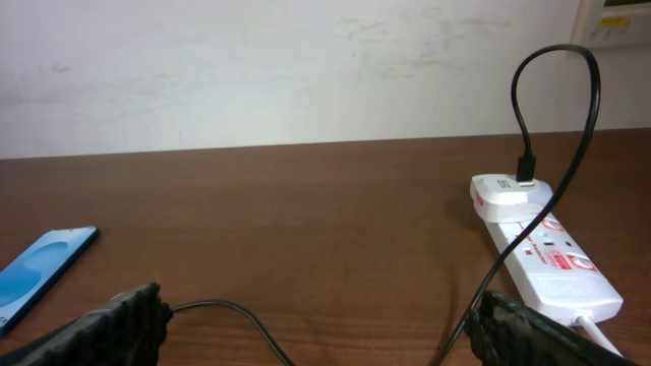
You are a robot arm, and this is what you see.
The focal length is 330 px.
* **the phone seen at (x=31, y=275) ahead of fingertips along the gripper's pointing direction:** 0.211 meters
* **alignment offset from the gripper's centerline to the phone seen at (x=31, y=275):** left: 0.323 meters, then down: 0.172 meters
